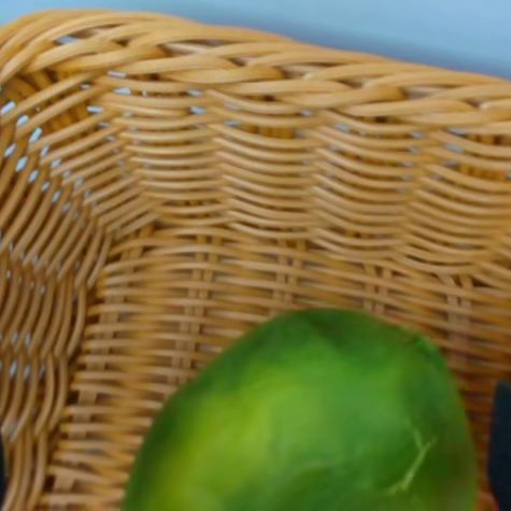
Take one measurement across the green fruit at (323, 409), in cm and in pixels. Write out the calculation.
Physical size: about 6.4 cm
Opposite edges: (161, 409), (464, 409)
Apparent size = 464 - 161 = 303 px
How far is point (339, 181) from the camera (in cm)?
16.5
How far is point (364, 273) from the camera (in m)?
0.187
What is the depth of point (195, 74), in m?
0.140
